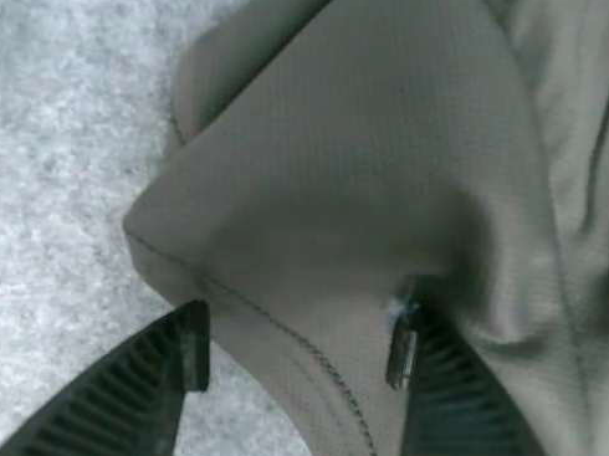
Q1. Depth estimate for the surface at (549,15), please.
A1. 126 millimeters

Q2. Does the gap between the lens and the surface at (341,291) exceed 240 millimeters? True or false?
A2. false

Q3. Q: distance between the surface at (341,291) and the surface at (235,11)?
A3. 69 millimeters

